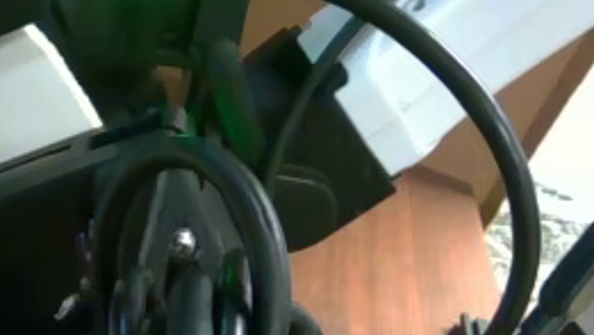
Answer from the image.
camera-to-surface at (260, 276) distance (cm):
11.0
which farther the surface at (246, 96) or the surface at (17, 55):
surface at (246, 96)
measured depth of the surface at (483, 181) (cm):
100.1
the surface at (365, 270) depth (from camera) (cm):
73.1
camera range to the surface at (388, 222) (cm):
84.3
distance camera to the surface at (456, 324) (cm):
70.7
